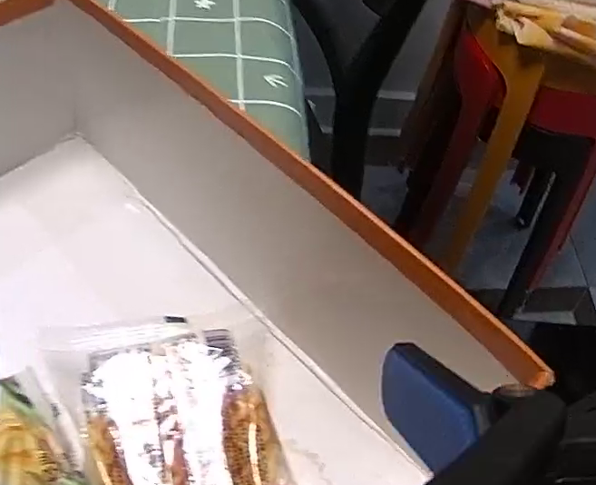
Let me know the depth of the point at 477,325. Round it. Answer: 22 centimetres
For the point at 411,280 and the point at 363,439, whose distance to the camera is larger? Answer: the point at 363,439
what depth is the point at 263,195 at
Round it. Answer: 28 centimetres
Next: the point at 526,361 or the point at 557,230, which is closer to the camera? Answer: the point at 526,361
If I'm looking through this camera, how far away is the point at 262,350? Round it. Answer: 33 centimetres
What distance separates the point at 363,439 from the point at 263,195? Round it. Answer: 12 centimetres
